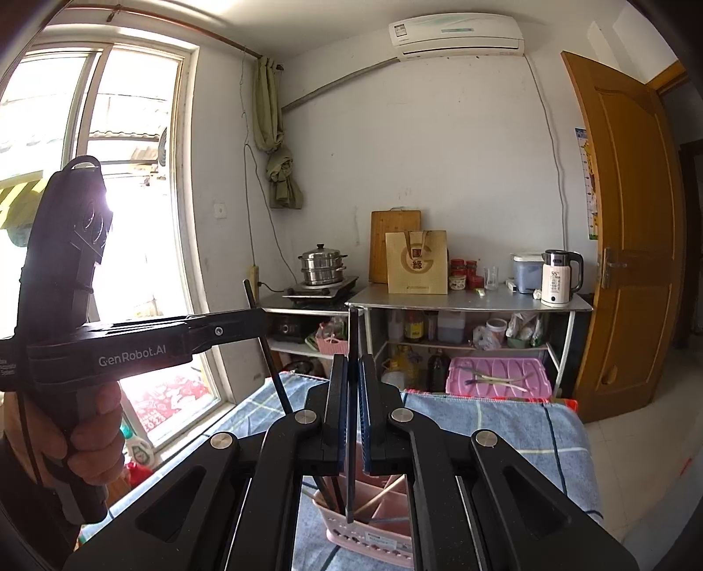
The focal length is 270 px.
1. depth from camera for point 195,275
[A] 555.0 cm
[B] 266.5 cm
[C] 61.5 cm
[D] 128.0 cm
[D]
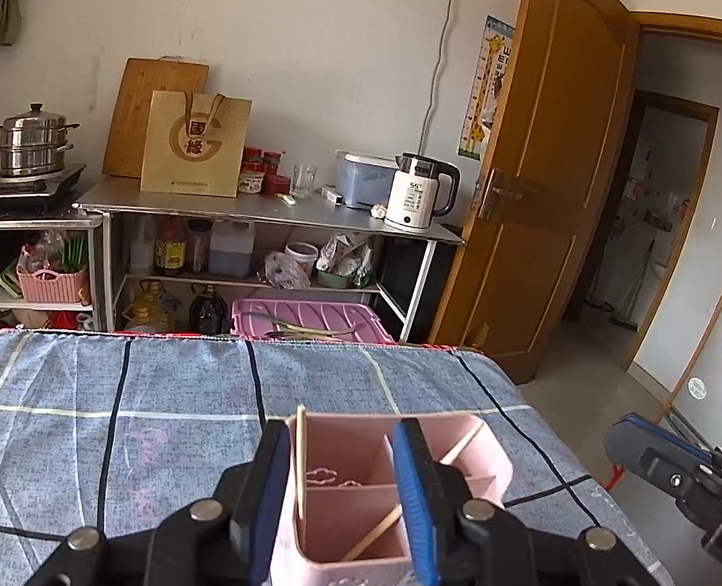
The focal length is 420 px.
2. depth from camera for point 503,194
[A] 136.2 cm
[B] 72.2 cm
[A]
